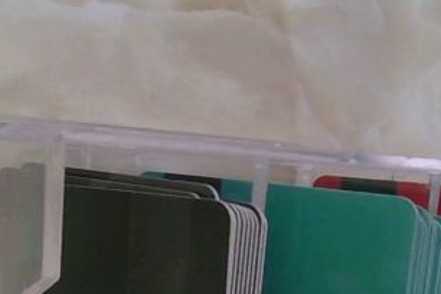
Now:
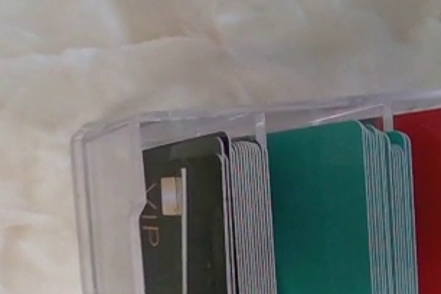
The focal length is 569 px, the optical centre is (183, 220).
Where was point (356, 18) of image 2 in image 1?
[431, 29]
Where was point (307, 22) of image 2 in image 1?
[383, 24]
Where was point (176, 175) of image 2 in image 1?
moved
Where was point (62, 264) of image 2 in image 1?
out of view
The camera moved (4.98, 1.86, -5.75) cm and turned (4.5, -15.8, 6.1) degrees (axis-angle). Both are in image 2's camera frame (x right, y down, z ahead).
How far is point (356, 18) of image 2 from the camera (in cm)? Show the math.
Same point in image 1: (431, 29)
Lens distortion: small
Without the rotation = (431, 29) rotated by (-4.5, 15.8, -6.1) degrees = (614, 11)
Disparity in x = 614 - 356 = 258 px
Pixels from centre = 614 - 183 = 431 px
Depth = (focal length * move right - pixels from centre * move ahead) / disparity = (569 * 4.98 - 431 * (-5.75)) / 258 = (2833.62 - (-2478.25)) / 258 = 5311.87 / 258 = 20.6 cm
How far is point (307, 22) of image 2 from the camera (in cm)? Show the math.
Same point in image 1: (383, 24)
Lens distortion: small
Without the rotation = (383, 24) rotated by (-4.5, 15.8, -6.1) degrees = (551, 17)
Disparity in x = 551 - 307 = 244 px
Pixels from centre = 551 - 183 = 368 px
Depth = (focal length * move right - pixels from centre * move ahead) / disparity = (569 * 4.98 - 368 * (-5.75)) / 244 = (2833.62 - (-2116)) / 244 = 4949.62 / 244 = 20.3 cm
